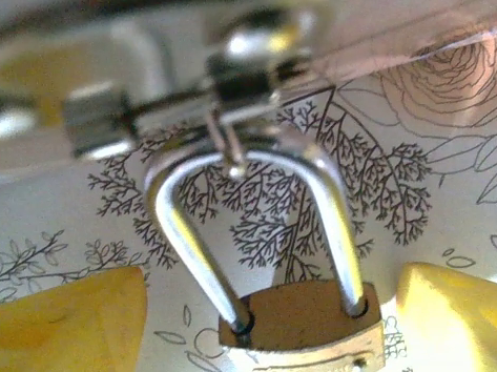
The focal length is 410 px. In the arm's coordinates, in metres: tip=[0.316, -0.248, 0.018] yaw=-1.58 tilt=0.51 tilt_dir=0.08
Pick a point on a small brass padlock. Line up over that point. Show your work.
Small brass padlock: pixel (314, 331)
Where the gripper would land: (273, 284)
Gap right in the picture ≈ 0.009 m
Gap up in the picture ≈ -0.005 m
Picture right, in the arm's axes = (cos(yaw), sin(yaw)) = (cos(-1.58), sin(-1.58)) = (-0.009, -1.000)
Picture up, in the arm's axes = (-sin(yaw), cos(yaw)) = (1.000, -0.009)
Move = gap right × picture right + gap up × picture up = 0.009 × (-0.009, -1.000) + (-0.005) × (1.000, -0.009) = (-0.005, -0.009) m
Goal = tip + move = (0.316, -0.248) + (-0.005, -0.009) = (0.311, -0.257) m
Distance to move = √((-0.005)² + (-0.009)²) = 0.010 m
Lined up before moving (within 0.02 m)? 0.010 < 0.02, so yes
